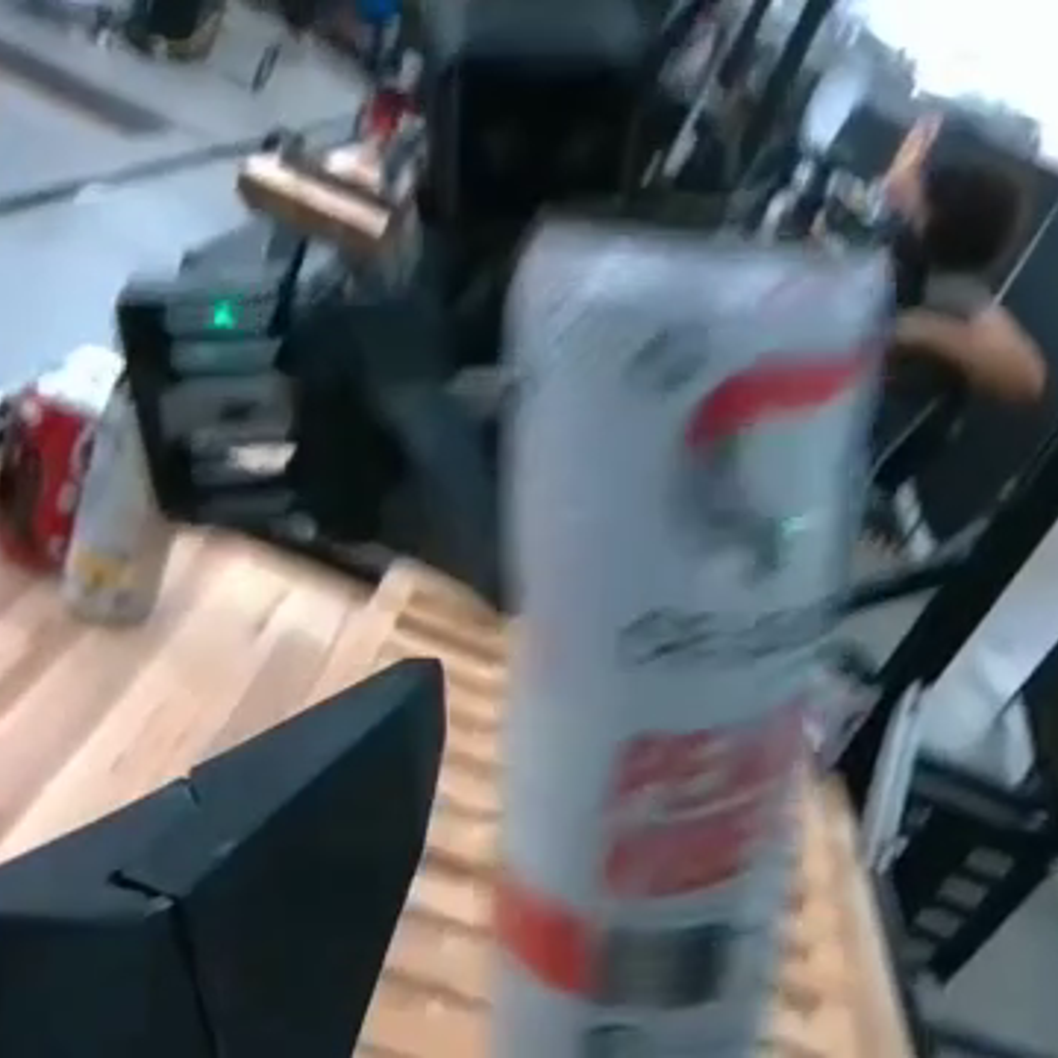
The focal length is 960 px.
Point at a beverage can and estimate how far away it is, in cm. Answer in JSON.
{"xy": [51, 409], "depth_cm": 56.4}
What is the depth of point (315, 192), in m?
1.653
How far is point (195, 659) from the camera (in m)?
0.616
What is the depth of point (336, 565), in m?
0.765
